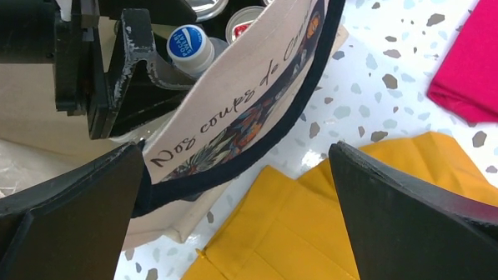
From the wrist camera view, is the bottle on the gripper's left side? True or false?
true
Are the gripper fingertips closer than 30 centimetres to the canvas bag seen at (x=9, y=104)? True or false?
true
How far should I advance the hand so its fingertips are level with the bottle? Roughly is fine. Use a full sentence.
Along where the gripper points, the separation between its tips and the bottle is 9 centimetres.
